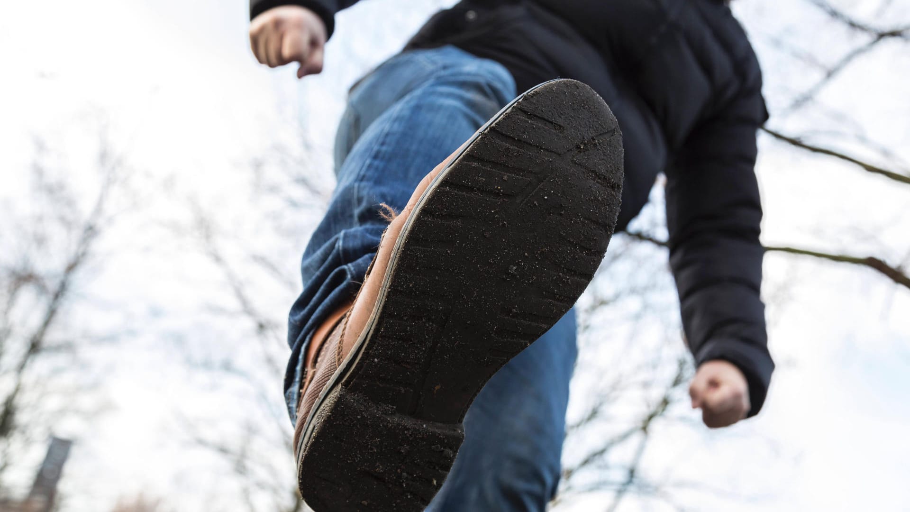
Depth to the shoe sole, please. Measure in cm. 50.7 cm
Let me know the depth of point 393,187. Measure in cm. 62.9 cm
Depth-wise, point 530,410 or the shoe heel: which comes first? the shoe heel
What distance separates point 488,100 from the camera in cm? 70.8 cm
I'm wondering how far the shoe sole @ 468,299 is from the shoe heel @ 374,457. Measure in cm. 10.2 cm
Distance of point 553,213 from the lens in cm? 51.4 cm
